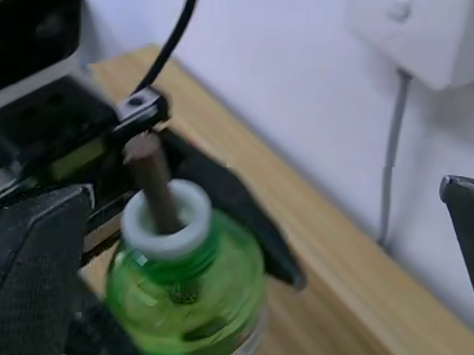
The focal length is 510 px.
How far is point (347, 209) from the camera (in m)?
0.44
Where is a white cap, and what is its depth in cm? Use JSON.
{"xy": [193, 204], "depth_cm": 12.8}
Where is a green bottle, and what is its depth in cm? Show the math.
Position in the image: (184, 289)
Edge pixels: (126, 328), (249, 235)
Size in the image = √((249 − 126)² + (328 − 235)²) = 154 px
Actual size ≈ 4.1 cm
Distance from the camera = focal length × actual size / size in the image = 510 × 4.1 / 154 = 13.6 cm
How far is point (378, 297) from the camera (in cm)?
37.7
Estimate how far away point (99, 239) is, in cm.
17.6
